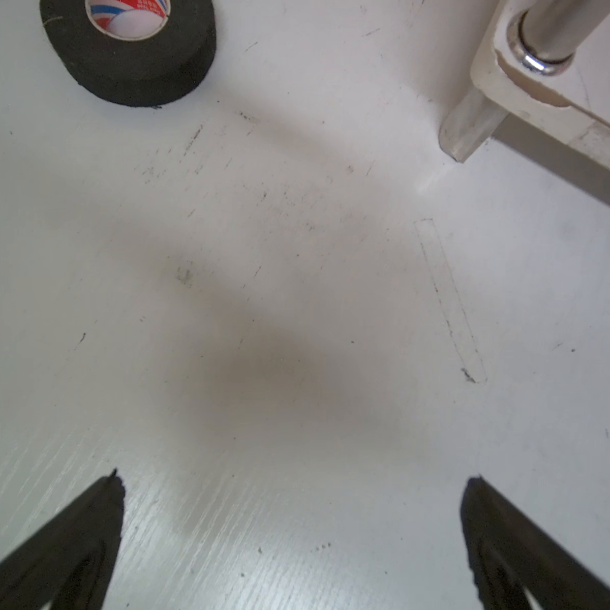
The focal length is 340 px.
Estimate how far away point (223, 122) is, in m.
0.20
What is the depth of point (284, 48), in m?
0.21
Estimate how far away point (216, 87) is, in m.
0.20
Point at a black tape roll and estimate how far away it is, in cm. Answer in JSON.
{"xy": [127, 53], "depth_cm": 17.6}
